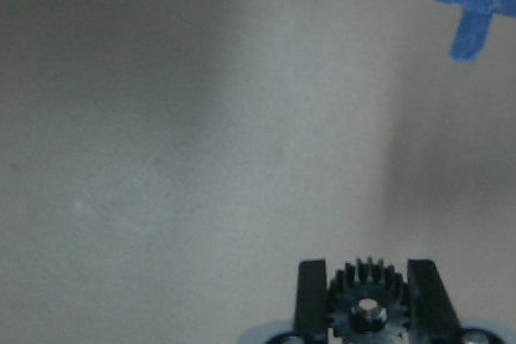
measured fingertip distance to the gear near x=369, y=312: 9 millimeters
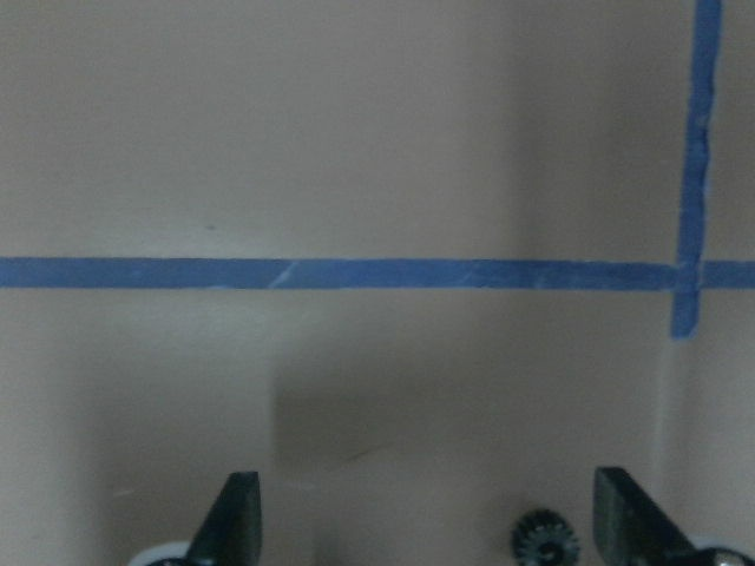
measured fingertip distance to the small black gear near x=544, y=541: 62 millimeters
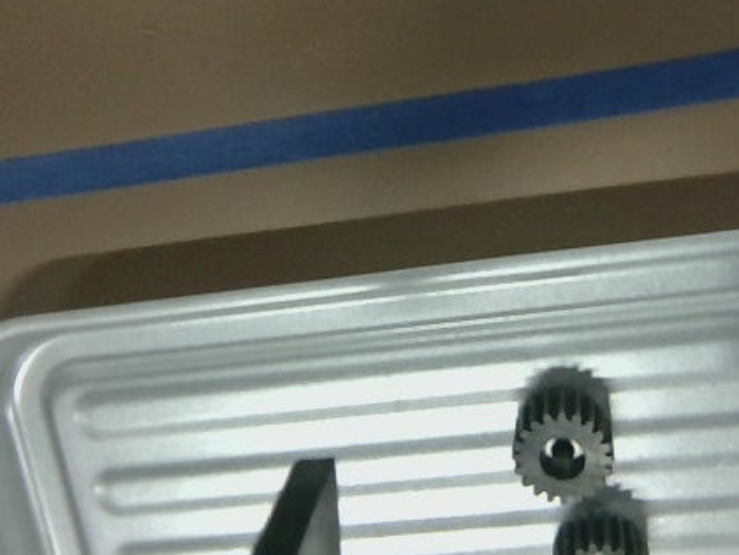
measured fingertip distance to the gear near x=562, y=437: 15 millimeters
